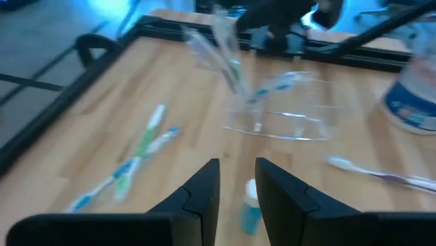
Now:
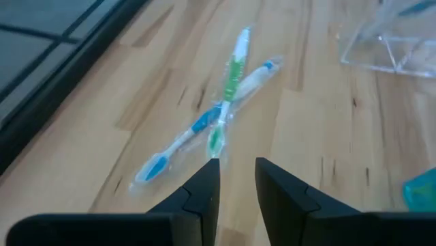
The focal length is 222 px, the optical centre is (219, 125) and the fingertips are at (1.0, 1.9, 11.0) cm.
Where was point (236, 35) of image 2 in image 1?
[153, 109]
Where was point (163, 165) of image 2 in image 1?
[87, 201]
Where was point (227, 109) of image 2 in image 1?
[137, 162]
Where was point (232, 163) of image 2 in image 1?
[135, 200]
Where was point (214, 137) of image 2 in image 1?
[121, 182]
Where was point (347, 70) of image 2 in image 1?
[227, 132]
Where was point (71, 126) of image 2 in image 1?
[24, 176]
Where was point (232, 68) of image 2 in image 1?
[145, 134]
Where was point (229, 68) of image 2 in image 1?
[143, 133]
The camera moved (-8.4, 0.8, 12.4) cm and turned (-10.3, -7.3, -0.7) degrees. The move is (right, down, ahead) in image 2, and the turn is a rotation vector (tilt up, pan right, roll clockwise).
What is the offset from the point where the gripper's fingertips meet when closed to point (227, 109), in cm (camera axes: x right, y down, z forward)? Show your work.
Same point in image 1: (137, 162)
Lens distortion: small
Without the rotation = (137, 162) rotated by (10.3, 7.3, 0.7) degrees = (169, 120)
Disparity in x = 169 - 227 = -58 px
Pixels from centre = 169 - 219 = -50 px
Depth = (focal length × move right - pixels from centre × move ahead) / disparity = (222 × (-8.4) - (-50) × 12.4) / (-58) = (-1864.8 - (-620)) / (-58) = -1244.8 / (-58) = 21.5 cm
Right of the camera = (x - centre x) × depth / focal length = (227 - 219) × 21.5 / 222 = 0.8 cm
Down from the camera = (y - centre y) × depth / focal length = (109 - 125) × 21.5 / 222 = -1.5 cm
From the fingertips = (right, down, depth) - fingertips = (0.8, -1.5, 21.5) - (1.0, 1.9, 11.0) = (-0.2, -3.4, 10.5) cm
Between the fingers? no
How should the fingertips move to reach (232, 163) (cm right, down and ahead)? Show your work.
Same point in image 1: (135, 200)
Lens distortion: small
Without the rotation = (135, 200) rotated by (10.3, 7.3, 0.7) degrees = (168, 155)
Disparity in x = 168 - 232 = -64 px
Pixels from centre = 168 - 219 = -51 px
Depth = (focal length × move right - pixels from centre × move ahead) / disparity = (222 × (-8.4) - (-51) × 12.4) / (-64) = (-1864.8 - (-632.4)) / (-64) = -1232.4 / (-64) = 19.3 cm
Right of the camera = (x - centre x) × depth / focal length = (232 - 219) × 19.3 / 222 = 1.1 cm
Down from the camera = (y - centre y) × depth / focal length = (163 - 125) × 19.3 / 222 = 3.3 cm
From the fingertips = (right, down, depth) - fingertips = (1.1, 3.3, 19.3) - (1.0, 1.9, 11.0) = (0.1, 1.4, 8.3) cm
Between the fingers? no
